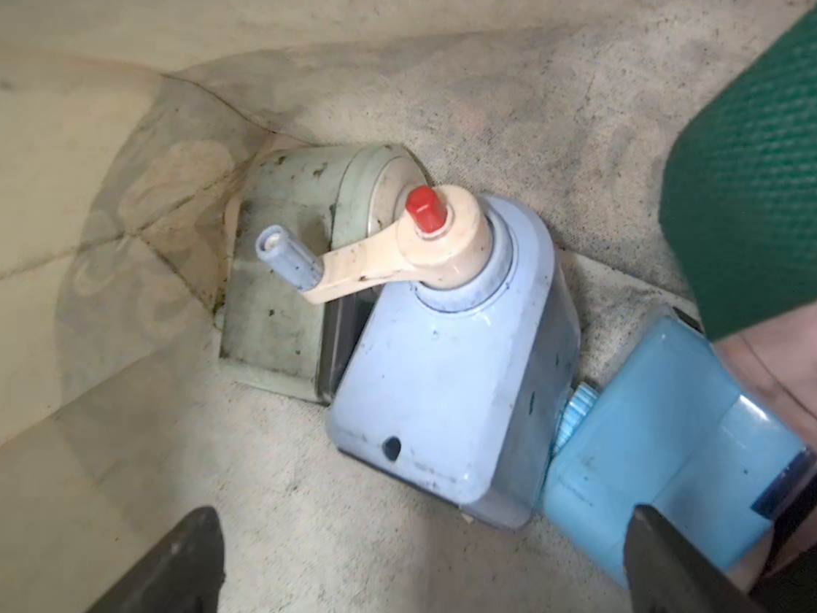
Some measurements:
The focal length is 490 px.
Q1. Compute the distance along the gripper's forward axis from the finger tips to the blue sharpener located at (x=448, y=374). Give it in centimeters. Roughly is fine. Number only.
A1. 4

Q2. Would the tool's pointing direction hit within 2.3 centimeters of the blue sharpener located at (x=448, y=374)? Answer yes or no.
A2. yes

